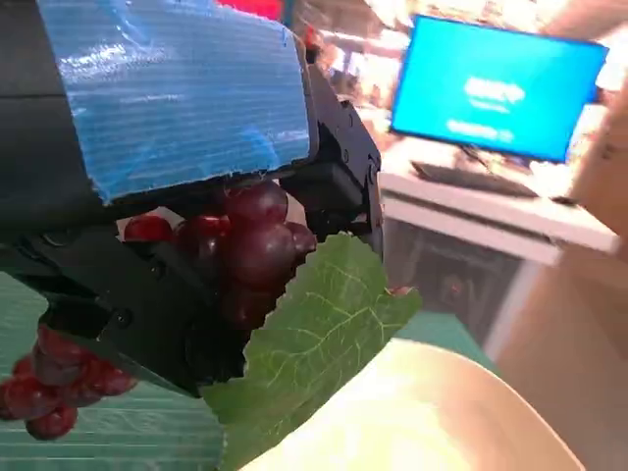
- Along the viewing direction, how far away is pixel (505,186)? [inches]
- It's 51.0 in away.
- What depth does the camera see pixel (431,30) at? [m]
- Approximately 1.158 m.
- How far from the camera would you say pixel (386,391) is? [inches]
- The depth is 13.6 in.
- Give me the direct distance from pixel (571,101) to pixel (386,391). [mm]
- About 1232 mm.
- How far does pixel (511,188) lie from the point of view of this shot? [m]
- It's 1.289 m away.
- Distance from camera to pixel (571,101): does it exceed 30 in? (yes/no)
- Yes
